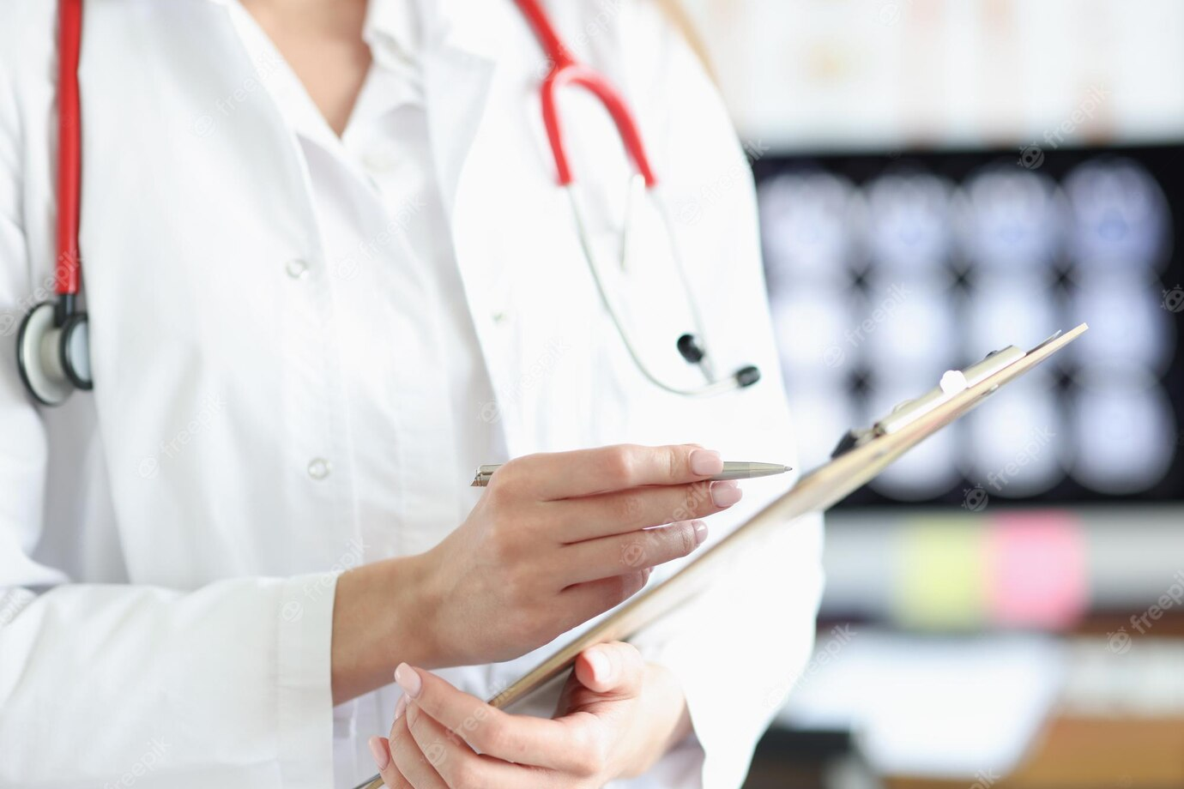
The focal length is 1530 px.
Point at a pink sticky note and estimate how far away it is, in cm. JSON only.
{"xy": [1036, 570], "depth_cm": 101.3}
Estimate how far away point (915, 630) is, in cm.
101.1
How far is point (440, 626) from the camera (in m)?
0.337
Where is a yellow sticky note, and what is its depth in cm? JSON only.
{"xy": [941, 573], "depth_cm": 102.1}
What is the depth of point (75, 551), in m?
0.407
